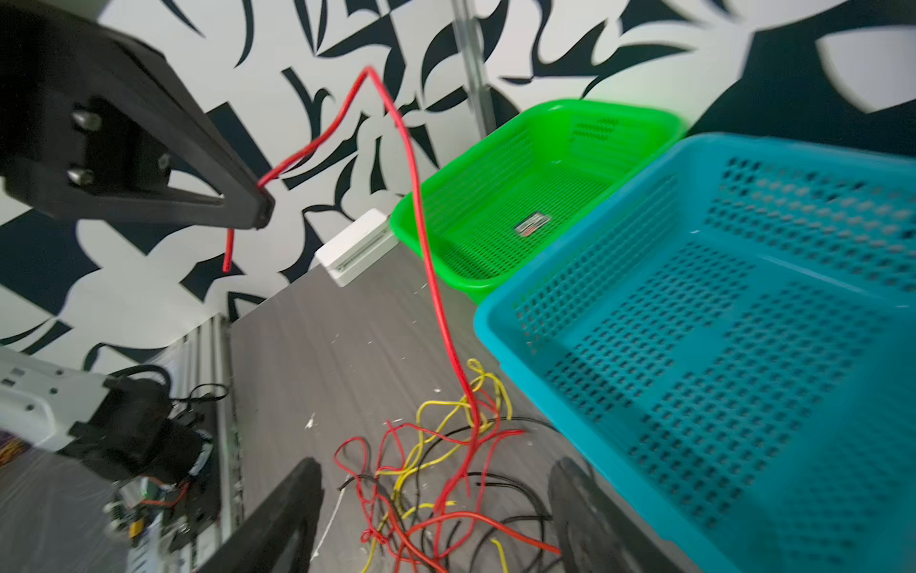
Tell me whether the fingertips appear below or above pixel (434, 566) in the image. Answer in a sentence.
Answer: The fingertips appear above pixel (434, 566) in the image.
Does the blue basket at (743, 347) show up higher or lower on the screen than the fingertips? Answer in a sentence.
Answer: In the photo, the blue basket at (743, 347) appears higher than the fingertips.
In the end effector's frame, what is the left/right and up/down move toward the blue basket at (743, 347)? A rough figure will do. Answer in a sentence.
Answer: To center the blue basket at (743, 347) on the tool axis, the gripper moves 284mm to the right and 93mm down.
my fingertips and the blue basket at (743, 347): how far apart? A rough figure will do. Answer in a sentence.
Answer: The gap from the gripper tips to the blue basket at (743, 347) is around 354mm.
